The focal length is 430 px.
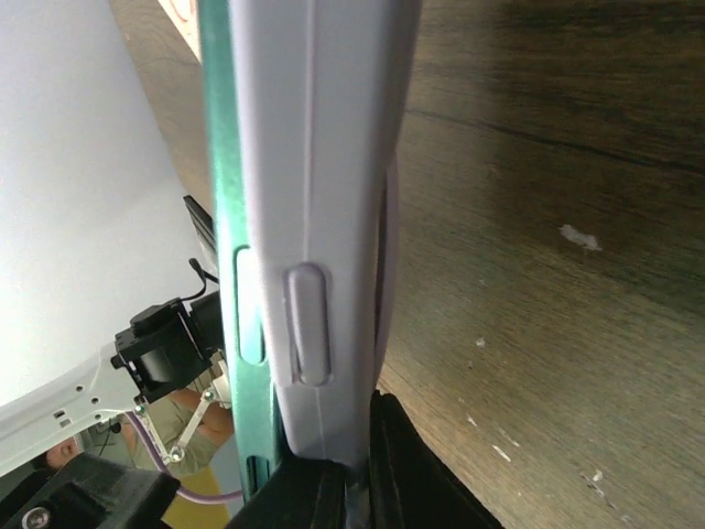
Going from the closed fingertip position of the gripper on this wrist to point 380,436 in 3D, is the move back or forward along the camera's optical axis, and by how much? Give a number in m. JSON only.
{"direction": "back", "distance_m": 0.022}

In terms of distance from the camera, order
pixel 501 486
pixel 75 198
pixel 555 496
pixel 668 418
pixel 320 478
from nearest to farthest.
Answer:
1. pixel 320 478
2. pixel 668 418
3. pixel 555 496
4. pixel 501 486
5. pixel 75 198

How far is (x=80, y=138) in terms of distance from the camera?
0.617 meters

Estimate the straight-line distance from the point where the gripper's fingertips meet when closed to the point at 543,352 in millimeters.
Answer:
58

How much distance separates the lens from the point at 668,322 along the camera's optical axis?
0.274ft

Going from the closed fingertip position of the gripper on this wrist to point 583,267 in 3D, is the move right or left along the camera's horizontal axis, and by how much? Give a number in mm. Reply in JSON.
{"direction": "right", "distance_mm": 50}

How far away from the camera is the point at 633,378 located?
96 mm

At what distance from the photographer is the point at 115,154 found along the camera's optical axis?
648 mm

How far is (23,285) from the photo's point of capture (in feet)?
2.128

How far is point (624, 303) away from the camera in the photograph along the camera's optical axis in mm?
90

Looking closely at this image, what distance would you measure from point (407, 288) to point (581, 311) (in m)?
0.077

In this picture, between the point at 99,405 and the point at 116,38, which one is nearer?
the point at 99,405

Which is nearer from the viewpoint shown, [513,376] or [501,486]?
[513,376]

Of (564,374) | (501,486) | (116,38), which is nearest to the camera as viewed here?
(564,374)

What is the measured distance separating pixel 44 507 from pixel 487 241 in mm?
150

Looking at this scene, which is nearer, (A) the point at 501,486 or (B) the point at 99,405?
(A) the point at 501,486

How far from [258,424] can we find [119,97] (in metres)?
0.701

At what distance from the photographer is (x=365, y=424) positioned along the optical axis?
6.0cm

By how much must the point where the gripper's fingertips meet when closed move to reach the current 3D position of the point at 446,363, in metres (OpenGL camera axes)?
(0.036, -0.004, -0.074)

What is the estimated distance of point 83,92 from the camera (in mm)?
596

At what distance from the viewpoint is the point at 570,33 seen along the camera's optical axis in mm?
76

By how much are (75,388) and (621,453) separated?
1.496 ft

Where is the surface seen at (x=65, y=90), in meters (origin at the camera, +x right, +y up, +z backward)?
(-0.392, 0.239, -0.585)

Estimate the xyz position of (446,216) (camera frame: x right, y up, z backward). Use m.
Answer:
(0.029, 0.014, -0.130)

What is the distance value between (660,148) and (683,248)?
0.018 meters

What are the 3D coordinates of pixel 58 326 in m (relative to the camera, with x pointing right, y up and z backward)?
(-0.479, -0.102, -0.699)

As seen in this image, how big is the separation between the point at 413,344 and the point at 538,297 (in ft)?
0.276
